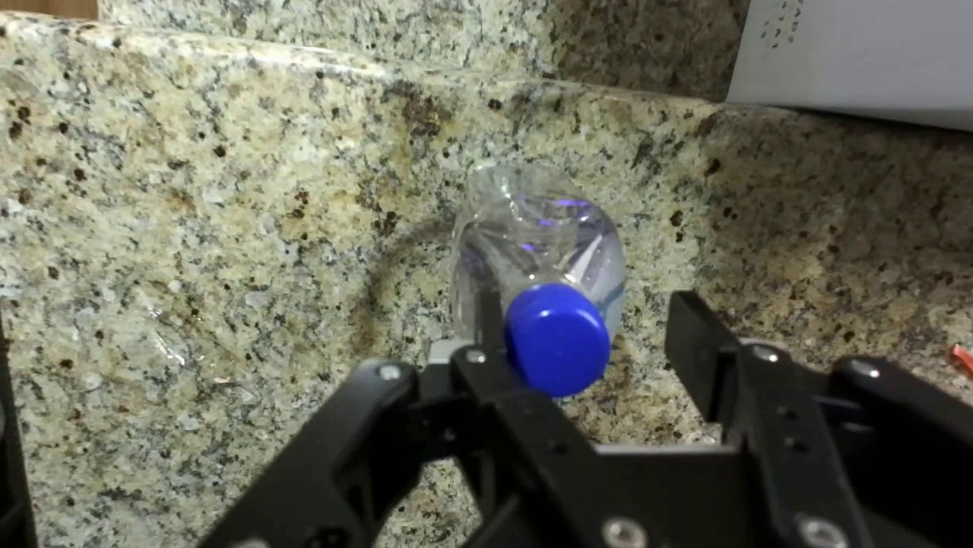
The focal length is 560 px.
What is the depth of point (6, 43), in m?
0.288
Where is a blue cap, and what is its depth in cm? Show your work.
Pixel: (559, 342)
Edges: (541, 285), (573, 393)
Size in pixels = sqrt((573 - 541)**2 + (393 - 285)**2) = 113 px
Actual size ~ 3.1 cm
Distance from the camera = focal length * actual size / size in pixels = 560 * 3.1 / 113 = 15.4 cm
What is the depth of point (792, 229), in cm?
33.0
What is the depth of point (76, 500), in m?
0.366
